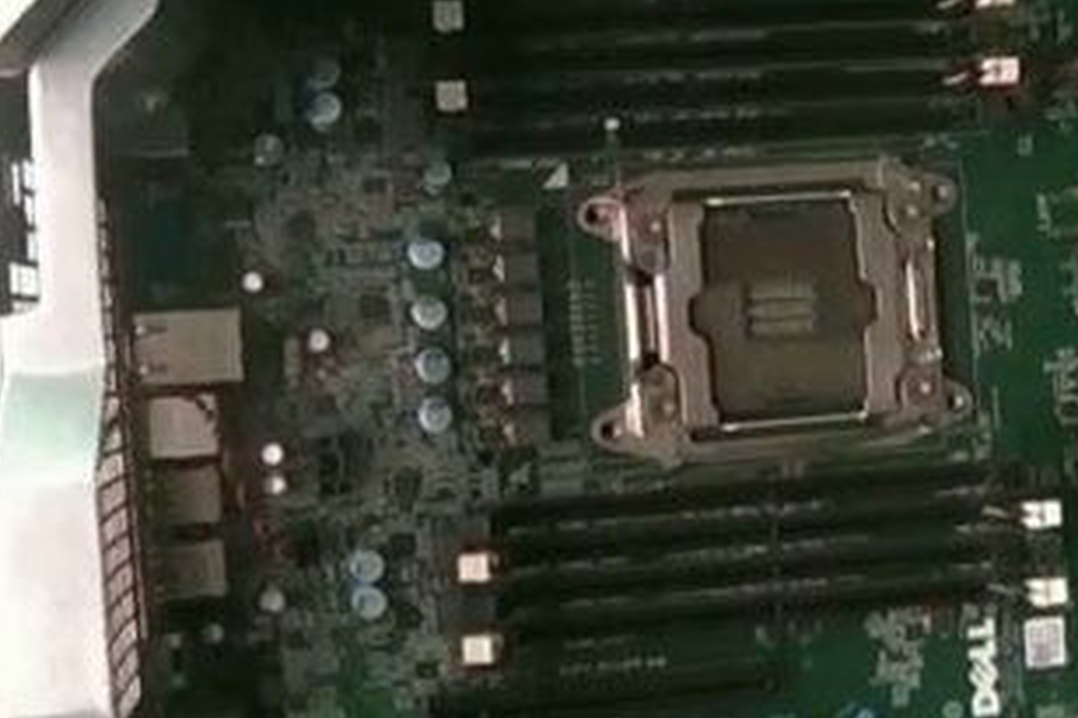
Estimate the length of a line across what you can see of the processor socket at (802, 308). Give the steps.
True size ≈ 8.3 cm
Endpoints: (627, 320), (935, 300)
Size in the image = √((935 - 627)² + (320 - 300)²) = 309 px
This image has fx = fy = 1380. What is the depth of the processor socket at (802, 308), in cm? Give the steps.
Distance from the camera = focal length · true size / size in the image = 1380 · 8.3 / 309 = 37.1 cm
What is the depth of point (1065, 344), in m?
0.38
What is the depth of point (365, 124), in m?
0.35
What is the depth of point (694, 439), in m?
0.36
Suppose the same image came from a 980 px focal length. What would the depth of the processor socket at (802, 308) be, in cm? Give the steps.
Distance from the camera = focal length · true size / size in the image = 980 · 8.3 / 309 = 26.3 cm
